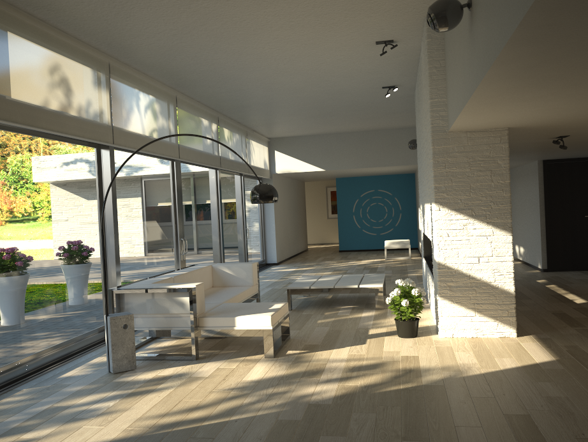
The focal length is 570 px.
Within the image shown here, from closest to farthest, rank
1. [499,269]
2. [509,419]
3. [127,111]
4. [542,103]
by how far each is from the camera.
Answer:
[509,419]
[542,103]
[499,269]
[127,111]

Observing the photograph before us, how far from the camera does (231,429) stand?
335 cm

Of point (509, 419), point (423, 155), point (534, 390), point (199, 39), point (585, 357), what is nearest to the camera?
point (509, 419)

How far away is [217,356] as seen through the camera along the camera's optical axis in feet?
16.7

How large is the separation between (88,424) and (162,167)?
447 cm

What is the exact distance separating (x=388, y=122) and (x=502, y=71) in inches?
362

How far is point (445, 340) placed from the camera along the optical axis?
5.34 meters

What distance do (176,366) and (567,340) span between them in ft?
11.4

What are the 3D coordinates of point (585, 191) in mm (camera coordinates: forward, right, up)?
(9841, 5028, 500)

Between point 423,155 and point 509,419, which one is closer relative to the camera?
point 509,419

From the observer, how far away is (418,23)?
5.58 m

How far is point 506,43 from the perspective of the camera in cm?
245

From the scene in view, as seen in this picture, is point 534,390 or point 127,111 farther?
point 127,111

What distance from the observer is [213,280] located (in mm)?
7116

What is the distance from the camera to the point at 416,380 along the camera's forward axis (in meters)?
4.15

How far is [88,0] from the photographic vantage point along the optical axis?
4.54m

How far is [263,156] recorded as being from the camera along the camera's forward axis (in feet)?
42.7

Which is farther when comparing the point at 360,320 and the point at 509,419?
the point at 360,320

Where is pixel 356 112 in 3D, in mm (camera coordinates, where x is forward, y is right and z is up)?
(10488, 1161, 2012)

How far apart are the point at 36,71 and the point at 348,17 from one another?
9.28 ft

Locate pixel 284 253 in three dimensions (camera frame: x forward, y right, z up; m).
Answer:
(14.58, -0.24, -0.85)

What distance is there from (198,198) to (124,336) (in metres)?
4.29

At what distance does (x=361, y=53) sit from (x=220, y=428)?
463cm
